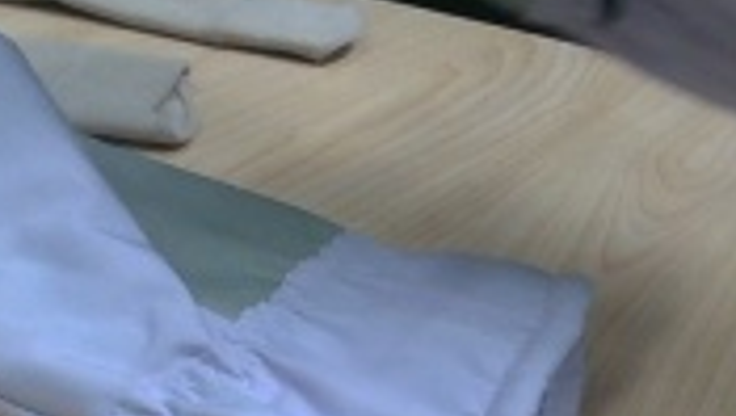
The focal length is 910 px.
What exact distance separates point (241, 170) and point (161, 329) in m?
0.152

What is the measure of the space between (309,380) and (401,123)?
0.713 ft

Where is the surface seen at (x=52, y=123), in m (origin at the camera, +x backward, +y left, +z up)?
(-0.212, 0.076, 0.020)

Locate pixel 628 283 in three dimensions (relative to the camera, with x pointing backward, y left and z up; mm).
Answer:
(-278, -75, -22)

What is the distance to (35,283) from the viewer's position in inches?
7.15

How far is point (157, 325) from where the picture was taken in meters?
0.172

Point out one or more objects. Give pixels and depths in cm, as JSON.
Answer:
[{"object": "lilac glove", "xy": [208, 371], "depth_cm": 16.6}]

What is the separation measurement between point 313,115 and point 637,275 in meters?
0.149

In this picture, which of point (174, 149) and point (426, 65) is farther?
point (426, 65)

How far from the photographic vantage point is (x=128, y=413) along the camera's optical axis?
0.158 m

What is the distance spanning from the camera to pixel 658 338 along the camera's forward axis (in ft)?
0.831

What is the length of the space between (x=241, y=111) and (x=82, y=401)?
222 millimetres

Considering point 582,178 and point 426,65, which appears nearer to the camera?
point 582,178

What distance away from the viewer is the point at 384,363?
17.9 centimetres

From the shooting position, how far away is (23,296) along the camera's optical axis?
0.179 meters

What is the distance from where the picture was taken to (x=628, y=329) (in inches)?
10.07

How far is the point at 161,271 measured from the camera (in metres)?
0.183

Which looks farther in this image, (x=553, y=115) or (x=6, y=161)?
(x=553, y=115)
